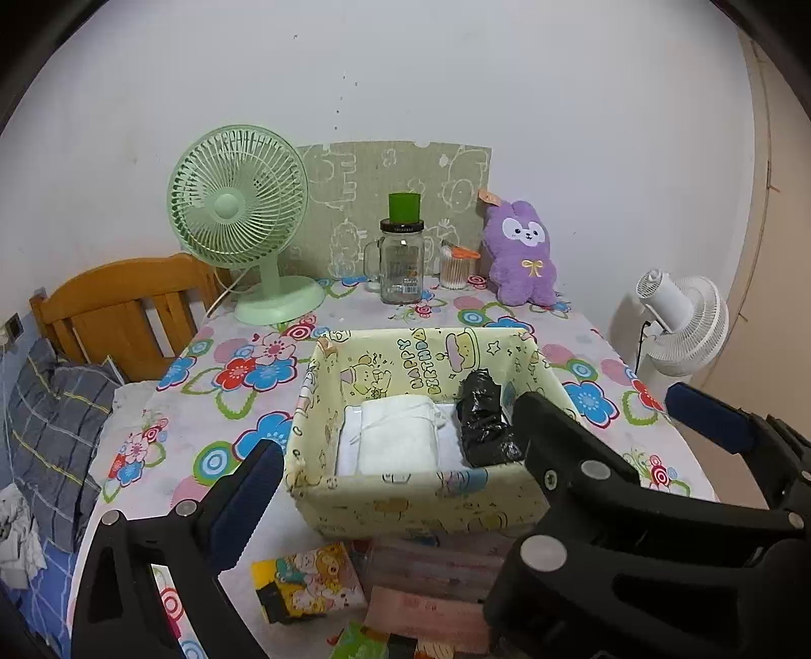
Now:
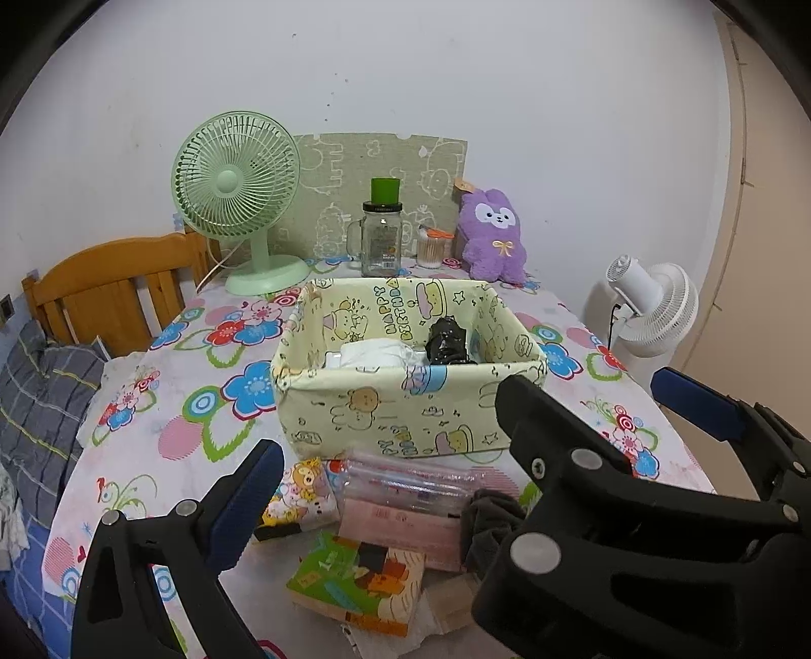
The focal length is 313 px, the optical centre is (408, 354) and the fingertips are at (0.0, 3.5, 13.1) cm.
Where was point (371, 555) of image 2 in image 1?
[401, 647]
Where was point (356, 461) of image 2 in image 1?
[383, 548]
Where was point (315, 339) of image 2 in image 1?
[332, 401]
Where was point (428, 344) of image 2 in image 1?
[459, 403]
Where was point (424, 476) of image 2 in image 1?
[454, 564]
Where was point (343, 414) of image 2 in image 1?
[368, 514]
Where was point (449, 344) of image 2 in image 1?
[483, 405]
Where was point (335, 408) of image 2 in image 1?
[359, 510]
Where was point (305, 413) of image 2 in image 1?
[326, 513]
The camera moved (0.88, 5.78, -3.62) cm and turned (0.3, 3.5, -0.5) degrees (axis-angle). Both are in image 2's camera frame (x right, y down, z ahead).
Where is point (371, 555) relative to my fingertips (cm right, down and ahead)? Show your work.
Match in image 1: (401, 647)
Lens distortion: too large to triangulate
Estimated depth ~ 16.1 cm
Right of the camera ~ -2.3 cm
Down from the camera ~ 12.2 cm
Offset = (right, down, depth) - fingertips = (-2.3, 12.2, 16.1) - (0.0, 3.5, 13.1) = (-2.3, 8.7, 3.0) cm
Is that point where the fingertips would close? no
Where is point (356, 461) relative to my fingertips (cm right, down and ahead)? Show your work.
Match in image 1: (383, 548)
Lens distortion: too large to triangulate
Estimated depth ~ 21.7 cm
Right of the camera ~ -3.8 cm
Down from the camera ~ 7.8 cm
Offset = (right, down, depth) - fingertips = (-3.8, 7.8, 21.7) - (0.0, 3.5, 13.1) = (-3.8, 4.3, 8.6) cm
Is that point where the fingertips would close? no
